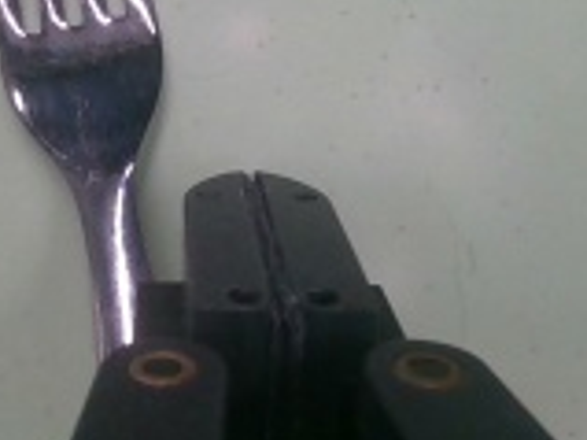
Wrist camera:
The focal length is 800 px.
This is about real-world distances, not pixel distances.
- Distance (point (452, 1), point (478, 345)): 5.2 cm
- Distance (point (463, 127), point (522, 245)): 1.9 cm
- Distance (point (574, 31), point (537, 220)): 3.1 cm
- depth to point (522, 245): 12.1 cm
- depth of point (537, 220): 12.2 cm
